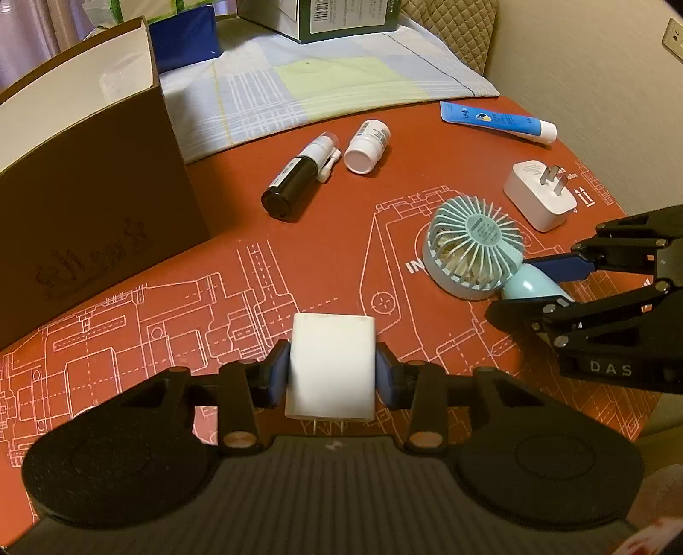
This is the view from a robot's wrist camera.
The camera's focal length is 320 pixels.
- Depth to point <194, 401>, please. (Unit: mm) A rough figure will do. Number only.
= 86
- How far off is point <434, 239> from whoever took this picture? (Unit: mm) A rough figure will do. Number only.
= 181
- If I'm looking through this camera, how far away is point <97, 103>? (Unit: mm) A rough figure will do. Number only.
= 252
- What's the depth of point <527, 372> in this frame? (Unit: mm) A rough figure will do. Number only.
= 165
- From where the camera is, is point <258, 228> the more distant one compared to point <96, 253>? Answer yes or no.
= yes
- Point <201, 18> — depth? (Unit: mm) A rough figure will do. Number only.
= 307
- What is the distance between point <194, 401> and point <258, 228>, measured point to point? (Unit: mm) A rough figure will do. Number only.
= 147
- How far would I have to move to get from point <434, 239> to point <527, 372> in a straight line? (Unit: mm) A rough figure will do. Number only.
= 104
